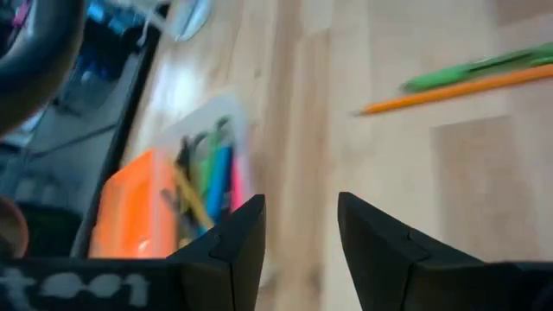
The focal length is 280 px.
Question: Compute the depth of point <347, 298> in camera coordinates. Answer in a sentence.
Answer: Along the camera's viewing axis, point <347, 298> is 8.1 inches out.

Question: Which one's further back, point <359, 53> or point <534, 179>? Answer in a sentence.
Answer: When point <359, 53> and point <534, 179> are compared by camera distance, the farther is point <359, 53>.

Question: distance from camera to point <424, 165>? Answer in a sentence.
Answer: From the viewpoint of this photo, point <424, 165> is 8.2 inches away.

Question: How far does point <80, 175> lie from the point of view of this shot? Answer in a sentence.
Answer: From the viewpoint of this photo, point <80, 175> is 105.6 inches away.

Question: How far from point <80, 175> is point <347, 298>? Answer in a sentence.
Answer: A straight line from point <347, 298> to point <80, 175> would be 124.5 inches long.

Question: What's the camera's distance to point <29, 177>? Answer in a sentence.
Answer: Looking through the camera, point <29, 177> is about 103.9 inches away.

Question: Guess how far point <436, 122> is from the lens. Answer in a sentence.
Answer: Measured from the camera, point <436, 122> is 8.4 inches away.

